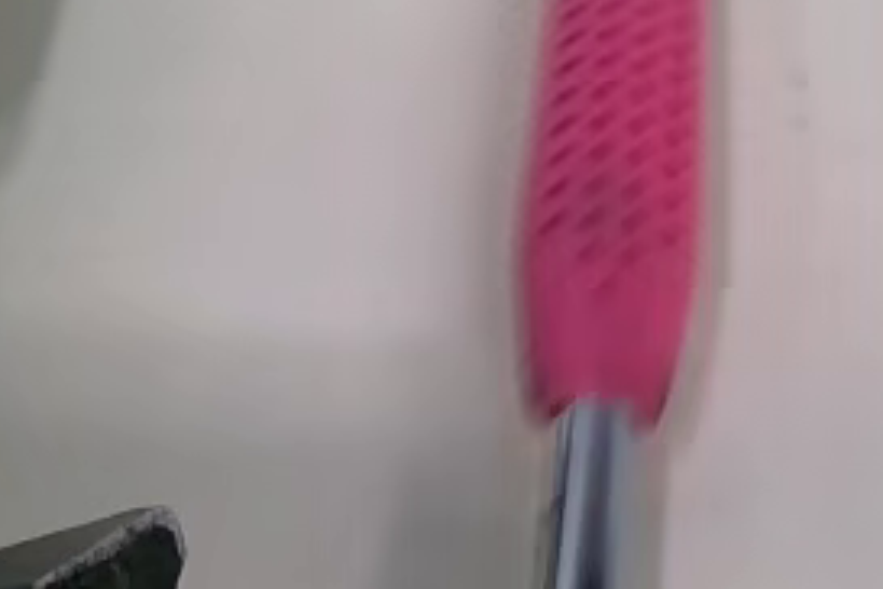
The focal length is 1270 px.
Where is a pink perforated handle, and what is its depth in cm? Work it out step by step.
Pixel: (616, 186)
Edge pixels: (540, 85), (704, 99)
Span in pixels = sqrt((704 - 540)^2 + (99 - 85)^2) = 165 px
True span: about 2.1 cm
Distance = focal length * true span / span in pixels = 1270 * 2.1 / 165 = 16.2 cm
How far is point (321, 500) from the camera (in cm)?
14.4
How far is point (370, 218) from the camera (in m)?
0.156
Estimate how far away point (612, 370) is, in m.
0.146
